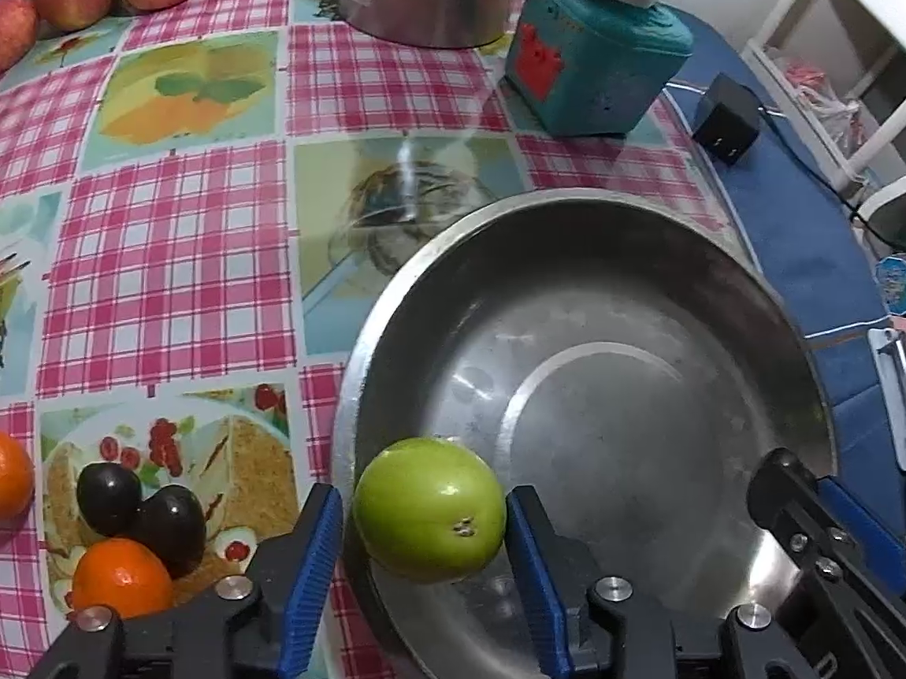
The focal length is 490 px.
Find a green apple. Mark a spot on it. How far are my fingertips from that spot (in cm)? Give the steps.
Where the fingertips would meet: at (417, 494), depth ≈ 13.1 cm
Green apple: at (429, 505), depth ≈ 9.3 cm
Forward = object depth - fingertip depth = 9.3 - 13.1 = -3.8 cm
Right of the fingertips ≈ 0.3 cm
Down from the fingertips ≈ -0.8 cm
Straight-line distance = √(forward² + right² + down²) = √((-3.8)² + 0.3² + (-0.8)²) = 3.9 cm
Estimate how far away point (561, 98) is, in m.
0.222
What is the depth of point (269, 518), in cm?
16.4
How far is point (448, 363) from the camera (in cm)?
18.8
